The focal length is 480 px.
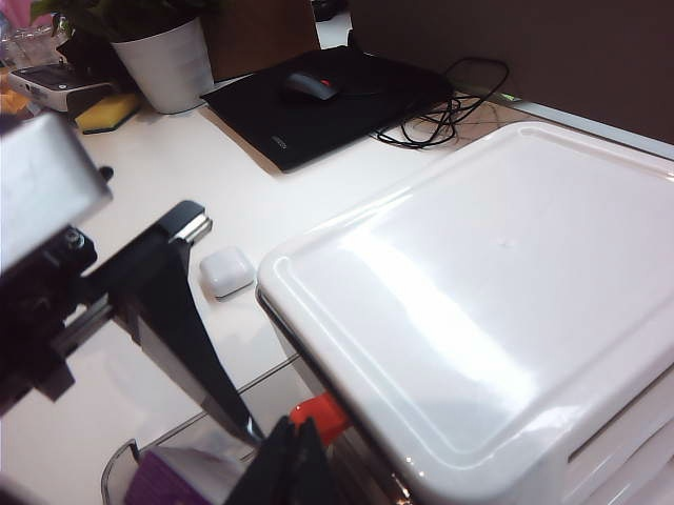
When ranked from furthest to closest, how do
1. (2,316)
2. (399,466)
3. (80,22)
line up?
(80,22)
(2,316)
(399,466)

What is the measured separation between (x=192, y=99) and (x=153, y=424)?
0.658 metres

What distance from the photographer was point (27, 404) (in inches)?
15.16

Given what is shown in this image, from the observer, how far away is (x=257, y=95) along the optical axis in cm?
77.4

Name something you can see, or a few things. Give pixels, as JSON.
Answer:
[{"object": "pack", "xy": [170, 485]}]

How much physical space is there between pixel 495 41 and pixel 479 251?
470 millimetres

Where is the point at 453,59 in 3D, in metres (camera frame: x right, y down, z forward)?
(0.148, -0.257, 0.645)

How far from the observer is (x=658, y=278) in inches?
6.26

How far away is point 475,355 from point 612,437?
0.192 feet

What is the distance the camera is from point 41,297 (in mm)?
177

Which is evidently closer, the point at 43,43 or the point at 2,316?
the point at 2,316

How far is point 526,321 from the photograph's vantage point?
6.17 inches

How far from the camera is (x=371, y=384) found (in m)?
0.148

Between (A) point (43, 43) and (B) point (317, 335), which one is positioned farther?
(A) point (43, 43)

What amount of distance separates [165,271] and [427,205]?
0.116 m

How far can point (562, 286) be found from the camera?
0.543 feet

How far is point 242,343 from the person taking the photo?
1.285 ft

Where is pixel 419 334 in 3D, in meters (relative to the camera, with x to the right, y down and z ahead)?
(0.026, 0.028, 0.161)
